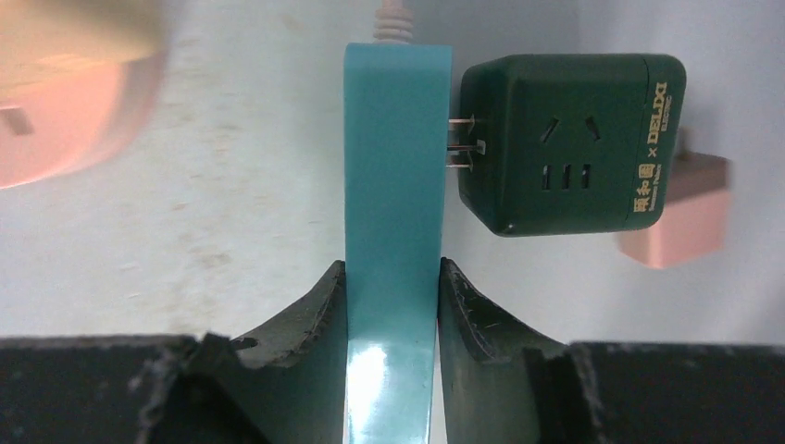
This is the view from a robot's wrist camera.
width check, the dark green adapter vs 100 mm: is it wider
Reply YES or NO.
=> NO
